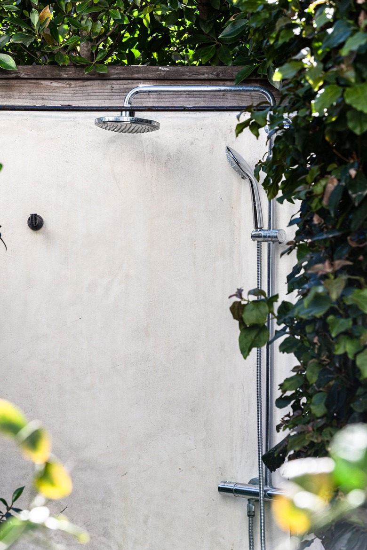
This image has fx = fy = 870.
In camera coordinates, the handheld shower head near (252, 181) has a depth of 2.5 m.
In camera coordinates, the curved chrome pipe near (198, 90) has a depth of 2.5 m.
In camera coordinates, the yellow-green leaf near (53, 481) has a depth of 1.1 m.
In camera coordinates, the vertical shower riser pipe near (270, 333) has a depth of 2.5 m.
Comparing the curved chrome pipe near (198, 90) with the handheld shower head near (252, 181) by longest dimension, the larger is the curved chrome pipe.
